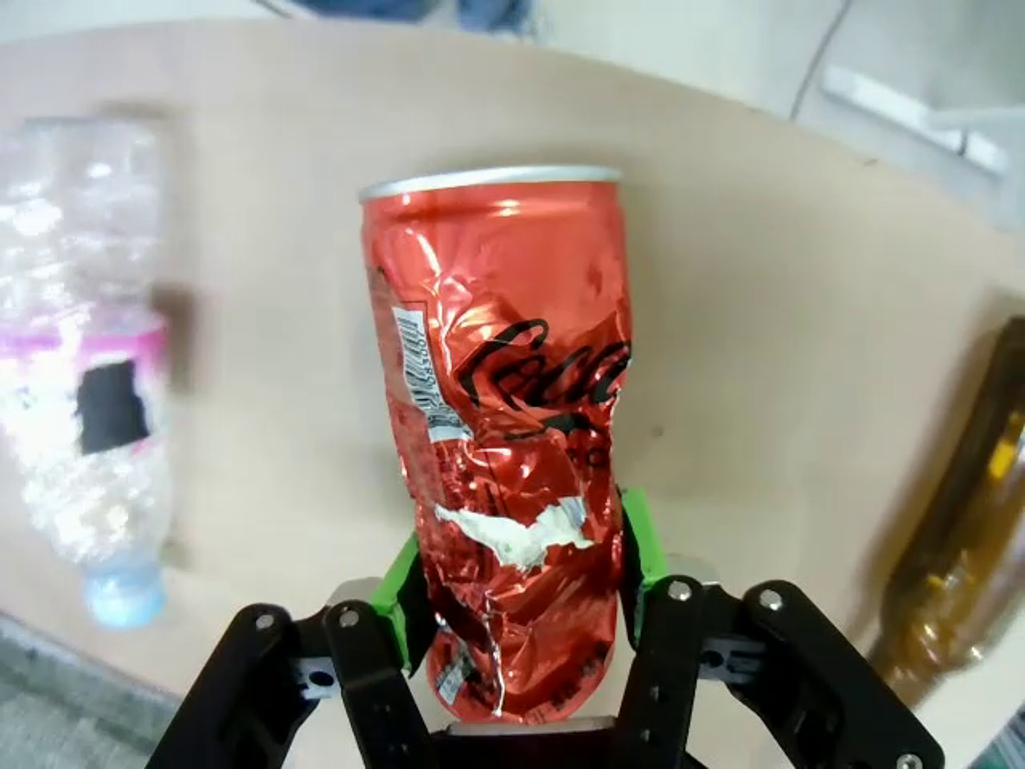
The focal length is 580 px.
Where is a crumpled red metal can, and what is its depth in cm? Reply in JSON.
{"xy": [510, 434], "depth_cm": 10.3}
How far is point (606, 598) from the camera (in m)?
0.125
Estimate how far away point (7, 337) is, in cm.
12.2
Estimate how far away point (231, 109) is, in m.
0.140
